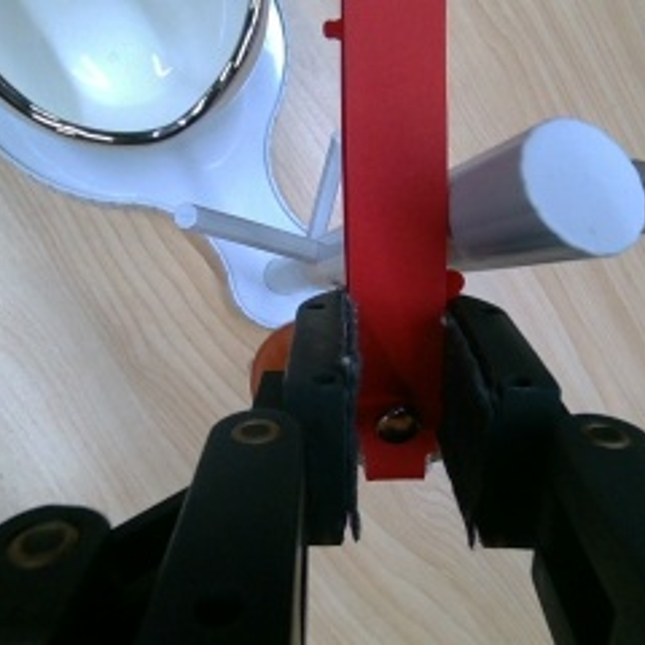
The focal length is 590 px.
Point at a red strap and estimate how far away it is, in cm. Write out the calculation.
Location: (393, 95)
Edge pixels: (349, 239), (445, 238)
Apparent size = √((445 - 349)² + (239 - 238)²) = 96 px
Physical size ≈ 1.5 cm
Distance from the camera = focal length × physical size / apparent size = 590 × 1.5 / 96 = 9.2 cm
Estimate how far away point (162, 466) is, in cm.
31.3
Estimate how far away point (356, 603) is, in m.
0.341
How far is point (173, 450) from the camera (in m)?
0.314
